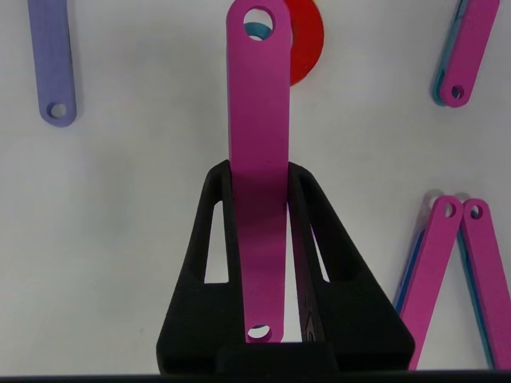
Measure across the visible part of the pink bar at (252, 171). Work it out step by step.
True size ≈ 1.9 cm
Edges: (231, 171), (287, 171)
Size in pixels = 287 - 231 = 56 px
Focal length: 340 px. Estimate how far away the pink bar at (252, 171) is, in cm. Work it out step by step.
Depth = focal length * true size / size in pixels = 340 * 1.9 / 56 = 11.5 cm
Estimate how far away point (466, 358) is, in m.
0.23
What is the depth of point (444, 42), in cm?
23.3
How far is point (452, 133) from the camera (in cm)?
23.3
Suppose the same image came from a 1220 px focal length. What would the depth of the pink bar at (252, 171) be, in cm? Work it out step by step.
Depth = focal length * true size / size in pixels = 1220 * 1.9 / 56 = 41.4 cm
